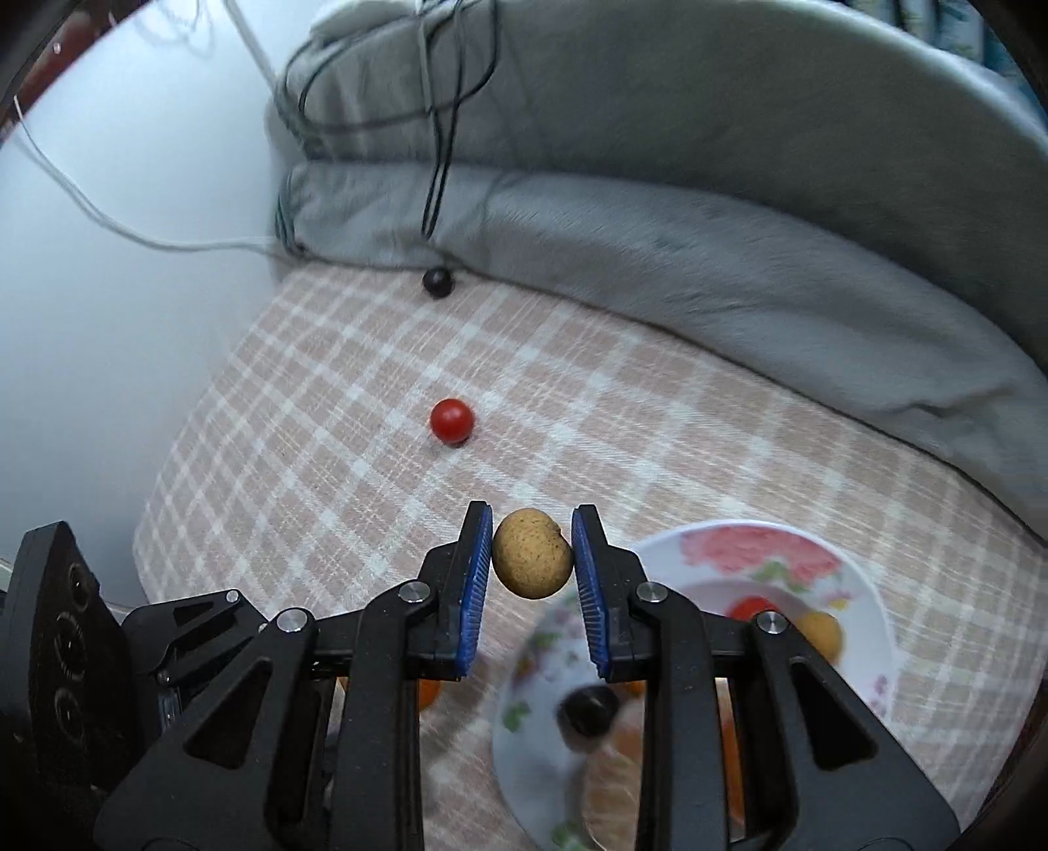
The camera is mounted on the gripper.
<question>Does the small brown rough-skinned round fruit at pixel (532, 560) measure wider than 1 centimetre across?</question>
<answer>yes</answer>
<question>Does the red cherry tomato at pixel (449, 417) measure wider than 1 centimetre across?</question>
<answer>yes</answer>
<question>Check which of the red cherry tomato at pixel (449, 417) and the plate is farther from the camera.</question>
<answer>the red cherry tomato</answer>
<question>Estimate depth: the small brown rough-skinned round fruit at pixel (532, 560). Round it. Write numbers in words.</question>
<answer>eleven centimetres</answer>
